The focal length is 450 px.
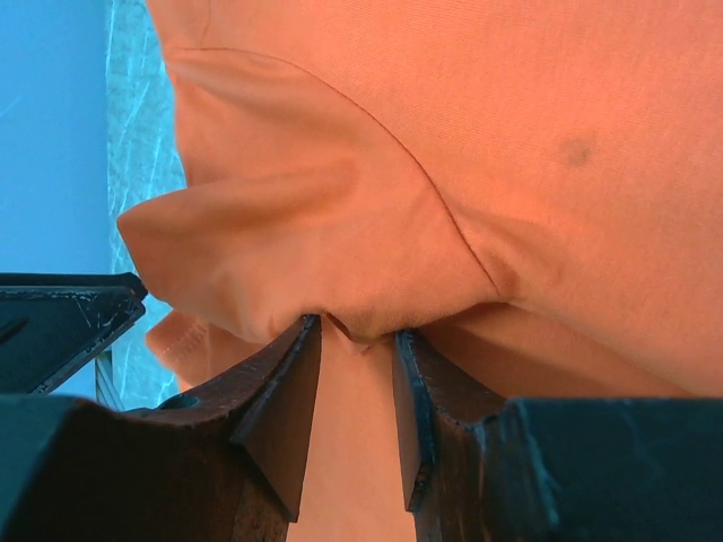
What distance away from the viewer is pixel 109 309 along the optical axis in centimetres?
16.0

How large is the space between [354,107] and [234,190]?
6.6 centimetres

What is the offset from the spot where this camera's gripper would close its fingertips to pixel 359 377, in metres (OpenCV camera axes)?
(0.001, 0.024, 0.022)

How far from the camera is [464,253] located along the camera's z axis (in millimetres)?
117

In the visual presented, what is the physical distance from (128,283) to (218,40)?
125mm

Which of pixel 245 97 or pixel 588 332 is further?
pixel 245 97

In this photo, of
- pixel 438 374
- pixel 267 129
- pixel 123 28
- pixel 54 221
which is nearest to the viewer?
pixel 438 374

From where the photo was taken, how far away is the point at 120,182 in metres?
0.38

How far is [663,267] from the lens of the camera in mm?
89

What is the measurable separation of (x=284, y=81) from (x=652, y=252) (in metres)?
0.13

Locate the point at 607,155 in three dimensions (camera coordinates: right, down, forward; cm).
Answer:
(5.0, -2.4, 9.3)

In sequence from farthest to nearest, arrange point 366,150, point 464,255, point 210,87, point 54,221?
point 54,221, point 210,87, point 366,150, point 464,255

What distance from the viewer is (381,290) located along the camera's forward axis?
131 mm

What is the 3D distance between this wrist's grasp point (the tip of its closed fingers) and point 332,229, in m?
0.03

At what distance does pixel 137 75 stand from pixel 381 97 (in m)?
0.26

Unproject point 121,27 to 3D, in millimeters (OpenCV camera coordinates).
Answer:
(-185, -179, 326)

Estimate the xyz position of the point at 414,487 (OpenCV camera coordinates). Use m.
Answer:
(0.008, 0.042, 0.086)

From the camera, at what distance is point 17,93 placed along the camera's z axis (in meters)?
0.37

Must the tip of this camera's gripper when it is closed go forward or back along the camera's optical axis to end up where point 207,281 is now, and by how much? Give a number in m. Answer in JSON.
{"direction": "forward", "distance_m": 0.044}

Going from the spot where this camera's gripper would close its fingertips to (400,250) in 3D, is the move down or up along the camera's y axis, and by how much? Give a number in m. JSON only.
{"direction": "up", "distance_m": 0.024}

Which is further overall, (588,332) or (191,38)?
(191,38)

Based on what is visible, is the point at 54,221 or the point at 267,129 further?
the point at 54,221

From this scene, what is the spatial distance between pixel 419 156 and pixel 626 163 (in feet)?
0.18

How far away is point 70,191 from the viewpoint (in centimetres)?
42.0

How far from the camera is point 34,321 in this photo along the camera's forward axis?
150mm

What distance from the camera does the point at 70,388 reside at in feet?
1.79

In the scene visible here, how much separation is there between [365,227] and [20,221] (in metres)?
0.43
